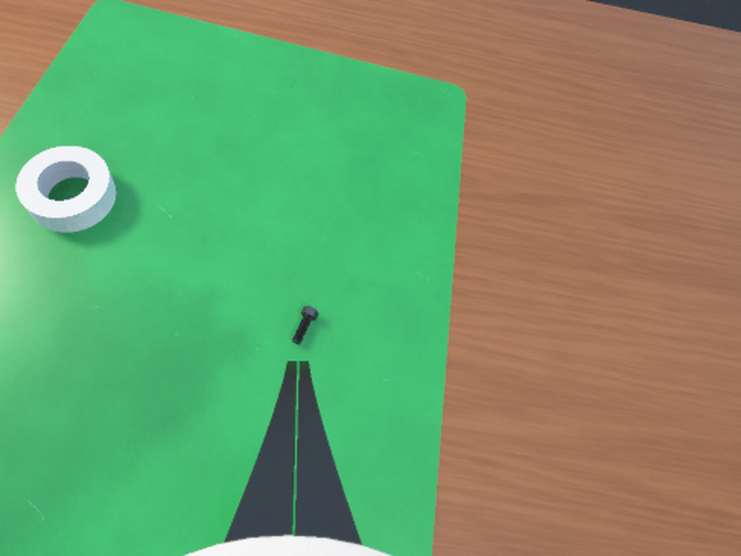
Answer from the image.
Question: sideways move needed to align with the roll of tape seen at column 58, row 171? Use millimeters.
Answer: 165 mm left, roughly.

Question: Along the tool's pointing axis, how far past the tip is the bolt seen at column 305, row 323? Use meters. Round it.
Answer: 0.12 m.

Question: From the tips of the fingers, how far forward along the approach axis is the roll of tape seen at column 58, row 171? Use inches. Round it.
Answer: 7 in forward.

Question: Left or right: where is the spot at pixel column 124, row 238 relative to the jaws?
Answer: Looks like left.

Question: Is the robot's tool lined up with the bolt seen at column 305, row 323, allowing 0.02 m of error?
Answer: no

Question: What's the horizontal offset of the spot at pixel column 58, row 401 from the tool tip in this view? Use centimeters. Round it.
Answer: Estimate: 14 cm left.

